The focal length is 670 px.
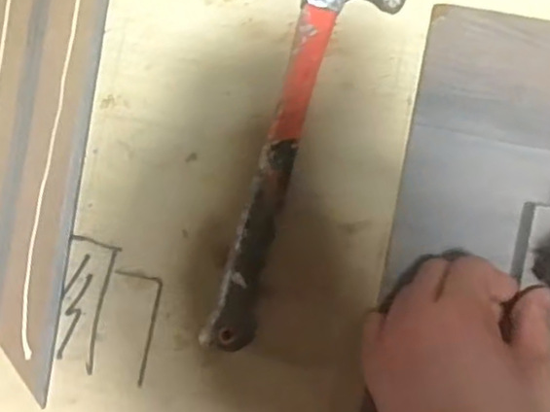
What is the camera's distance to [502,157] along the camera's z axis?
0.460 metres

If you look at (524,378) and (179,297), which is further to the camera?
(179,297)

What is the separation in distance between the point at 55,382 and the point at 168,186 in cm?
15.2

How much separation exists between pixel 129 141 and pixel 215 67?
0.254ft

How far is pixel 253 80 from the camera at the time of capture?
17.83 inches

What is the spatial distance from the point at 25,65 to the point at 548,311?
361 millimetres

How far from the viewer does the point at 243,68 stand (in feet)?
1.485

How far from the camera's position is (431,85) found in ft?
1.497

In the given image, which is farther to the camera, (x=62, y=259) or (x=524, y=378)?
(x=62, y=259)

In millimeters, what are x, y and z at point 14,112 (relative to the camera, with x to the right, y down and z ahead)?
(-180, -64, 436)

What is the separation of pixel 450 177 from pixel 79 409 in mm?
287

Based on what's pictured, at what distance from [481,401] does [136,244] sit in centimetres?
22.0

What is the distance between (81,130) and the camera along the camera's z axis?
1.449 feet

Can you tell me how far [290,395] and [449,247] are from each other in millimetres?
140

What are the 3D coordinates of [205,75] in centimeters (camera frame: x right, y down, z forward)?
(-4.7, -8.9, 45.1)

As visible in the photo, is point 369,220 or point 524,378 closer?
point 524,378

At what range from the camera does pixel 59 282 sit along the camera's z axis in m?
0.441

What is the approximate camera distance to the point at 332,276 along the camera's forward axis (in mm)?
452

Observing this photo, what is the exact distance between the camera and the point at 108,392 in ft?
1.465

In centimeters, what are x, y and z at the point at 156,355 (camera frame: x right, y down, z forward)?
(-8.0, 9.9, 44.9)

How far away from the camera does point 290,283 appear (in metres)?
0.448
